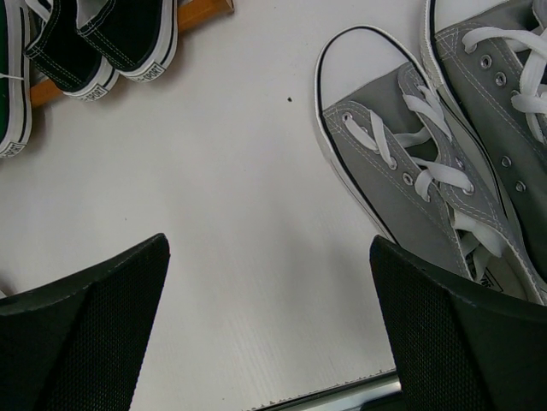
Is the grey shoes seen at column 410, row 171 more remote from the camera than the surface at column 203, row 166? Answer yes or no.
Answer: No.
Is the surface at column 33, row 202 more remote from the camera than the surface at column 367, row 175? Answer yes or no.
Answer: Yes.
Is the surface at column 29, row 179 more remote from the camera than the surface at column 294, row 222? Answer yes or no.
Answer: Yes.
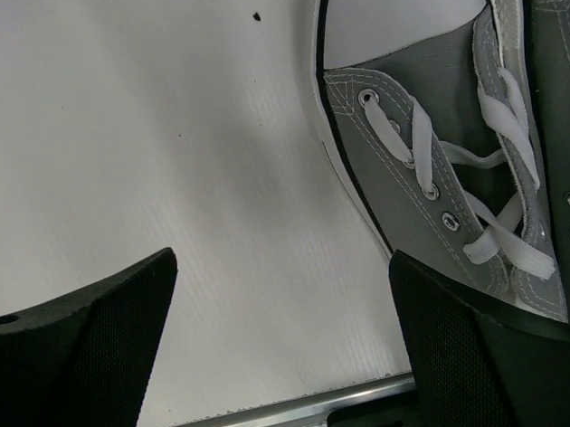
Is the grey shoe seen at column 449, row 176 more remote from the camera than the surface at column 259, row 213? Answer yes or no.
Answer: No.
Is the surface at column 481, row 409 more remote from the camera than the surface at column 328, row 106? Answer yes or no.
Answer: No.
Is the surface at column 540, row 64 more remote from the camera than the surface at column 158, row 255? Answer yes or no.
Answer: Yes.
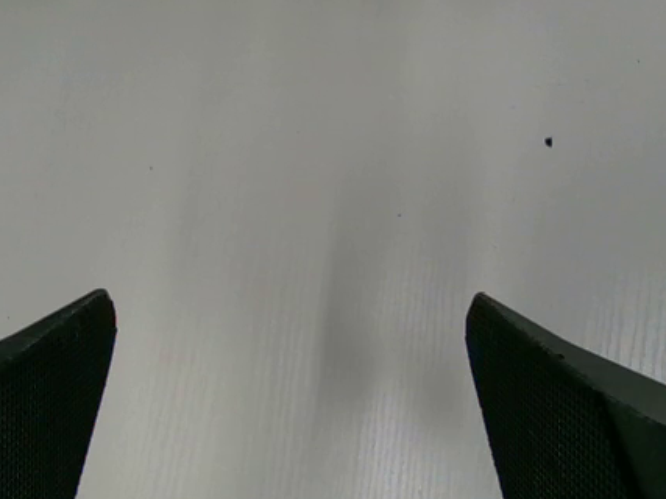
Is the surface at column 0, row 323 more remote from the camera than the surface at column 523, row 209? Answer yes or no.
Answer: Yes.
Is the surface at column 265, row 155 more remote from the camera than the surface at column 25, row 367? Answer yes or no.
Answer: Yes.
